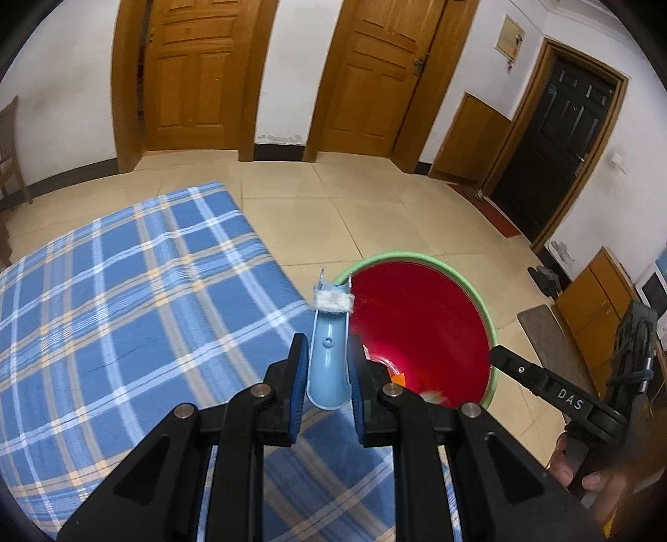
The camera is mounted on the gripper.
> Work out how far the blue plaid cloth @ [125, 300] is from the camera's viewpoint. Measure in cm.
18.4 cm
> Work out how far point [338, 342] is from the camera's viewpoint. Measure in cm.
12.1 cm
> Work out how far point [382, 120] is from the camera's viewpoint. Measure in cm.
183.0 cm
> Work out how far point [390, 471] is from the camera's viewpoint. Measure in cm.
14.5 cm
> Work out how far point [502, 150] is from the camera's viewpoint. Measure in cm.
190.2 cm
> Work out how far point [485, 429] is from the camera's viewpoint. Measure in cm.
5.2 cm
